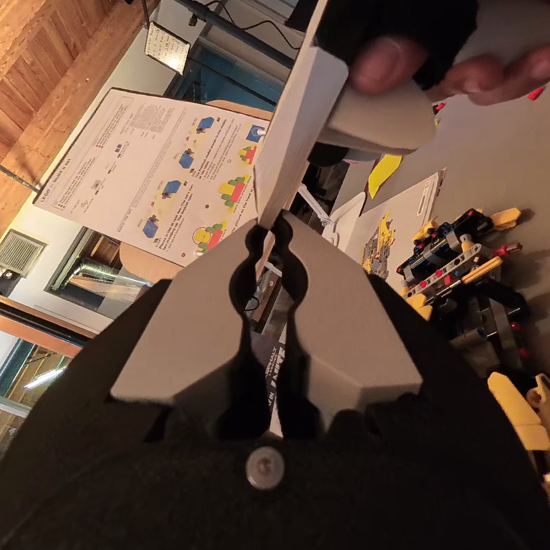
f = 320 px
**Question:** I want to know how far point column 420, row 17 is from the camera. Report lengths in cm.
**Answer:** 9.2 cm

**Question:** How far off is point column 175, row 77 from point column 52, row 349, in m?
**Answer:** 3.551 m

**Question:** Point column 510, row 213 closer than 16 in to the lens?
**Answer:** yes

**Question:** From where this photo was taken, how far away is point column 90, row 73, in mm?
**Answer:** 3649 mm

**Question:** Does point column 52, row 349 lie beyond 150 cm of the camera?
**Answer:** yes

